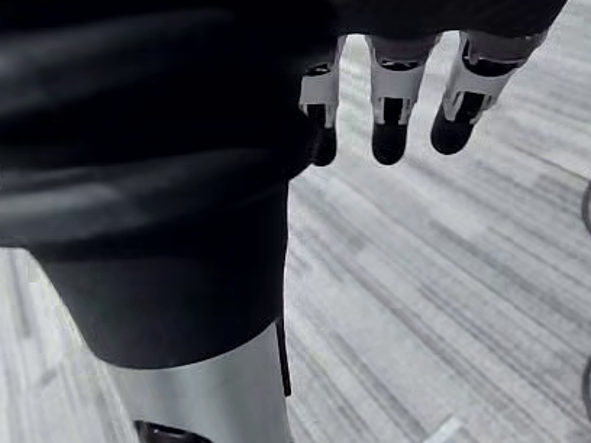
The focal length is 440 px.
- Which one's nearer, pixel (x=274, y=323) or pixel (x=7, y=440)? Tell me briefly.
- Should be pixel (x=274, y=323).
- What's the camera depth reading for pixel (x=278, y=277)? Answer in a sentence.
- It's 6.8 cm away.
- Determine the distance from pixel (x=7, y=440) to pixel (x=294, y=281). Tell me briefly.
- 52.4 cm
